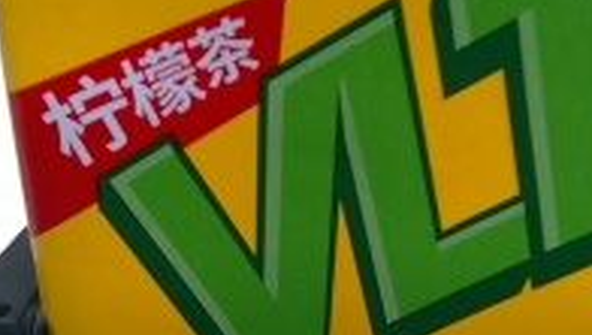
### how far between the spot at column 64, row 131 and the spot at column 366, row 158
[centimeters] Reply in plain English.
The spot at column 64, row 131 and the spot at column 366, row 158 are 2.9 centimeters apart.

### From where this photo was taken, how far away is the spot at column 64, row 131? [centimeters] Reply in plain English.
Along the camera's viewing axis, the spot at column 64, row 131 is 6.3 centimeters out.

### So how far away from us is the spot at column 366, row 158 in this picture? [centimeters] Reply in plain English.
The range from the camera to the spot at column 366, row 158 is 6.5 centimeters.

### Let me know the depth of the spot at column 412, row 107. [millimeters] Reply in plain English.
The distance from the camera to the spot at column 412, row 107 is 63 millimeters.

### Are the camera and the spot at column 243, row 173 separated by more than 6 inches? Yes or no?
No.

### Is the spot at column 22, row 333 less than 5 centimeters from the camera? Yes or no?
No.

